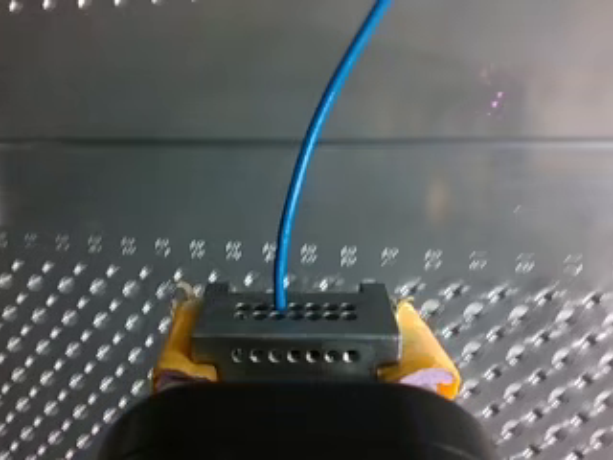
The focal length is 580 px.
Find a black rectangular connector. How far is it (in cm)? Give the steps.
Position in the image: (330, 340)
Edge pixels: (194, 332), (397, 332)
Apparent size = 397 - 194 = 203 px
Actual size ≈ 4.0 cm
Depth = focal length × actual size / apparent size = 580 × 4.0 / 203 = 11.4 cm
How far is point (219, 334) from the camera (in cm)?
11.2
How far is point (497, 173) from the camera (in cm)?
25.5
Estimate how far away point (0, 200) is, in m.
0.322
